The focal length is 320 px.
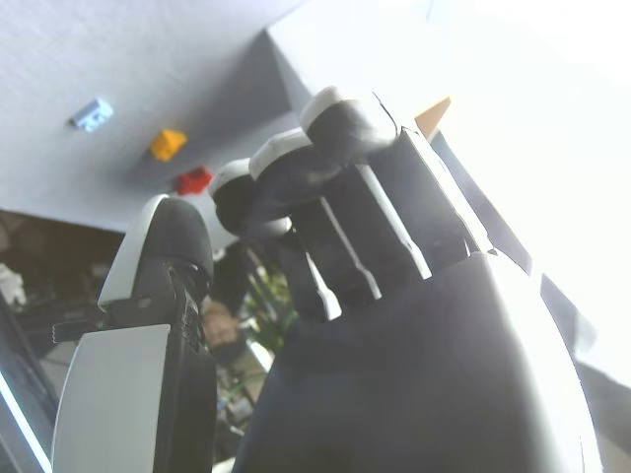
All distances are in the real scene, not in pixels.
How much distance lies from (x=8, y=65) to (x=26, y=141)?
8.1 centimetres

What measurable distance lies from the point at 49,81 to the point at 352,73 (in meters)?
0.267

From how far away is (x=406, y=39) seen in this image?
34.8 centimetres

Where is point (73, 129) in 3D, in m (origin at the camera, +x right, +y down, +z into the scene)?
(-0.250, -0.116, 0.302)

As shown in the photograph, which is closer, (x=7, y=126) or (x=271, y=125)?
(x=7, y=126)

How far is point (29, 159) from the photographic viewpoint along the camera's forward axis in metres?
0.301

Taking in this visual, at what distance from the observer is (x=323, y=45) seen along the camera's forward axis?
35.0 centimetres

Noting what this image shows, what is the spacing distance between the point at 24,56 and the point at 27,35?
17 millimetres

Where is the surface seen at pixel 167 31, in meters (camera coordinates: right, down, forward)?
(-0.144, -0.187, 0.271)

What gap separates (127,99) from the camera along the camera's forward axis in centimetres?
30.8

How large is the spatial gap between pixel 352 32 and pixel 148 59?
0.207 meters

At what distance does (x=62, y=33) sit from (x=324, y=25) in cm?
24.2

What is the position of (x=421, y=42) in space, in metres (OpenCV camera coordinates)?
(0.090, -0.225, 0.347)

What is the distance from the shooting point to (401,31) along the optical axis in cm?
34.9

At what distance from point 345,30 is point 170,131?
0.749ft

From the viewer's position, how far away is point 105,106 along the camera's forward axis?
301mm

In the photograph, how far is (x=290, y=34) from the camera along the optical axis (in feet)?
1.153

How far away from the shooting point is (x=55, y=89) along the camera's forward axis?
259 mm

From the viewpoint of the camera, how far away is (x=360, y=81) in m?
0.342
